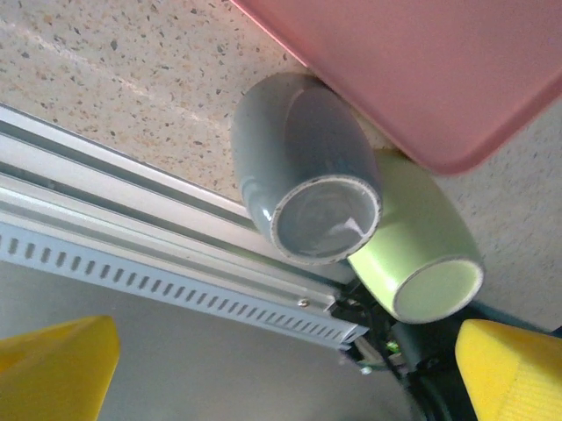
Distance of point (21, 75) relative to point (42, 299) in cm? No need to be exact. 20
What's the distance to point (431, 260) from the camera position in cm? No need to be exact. 18
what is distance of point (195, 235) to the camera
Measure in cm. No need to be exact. 28
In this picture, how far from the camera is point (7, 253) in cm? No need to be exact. 26
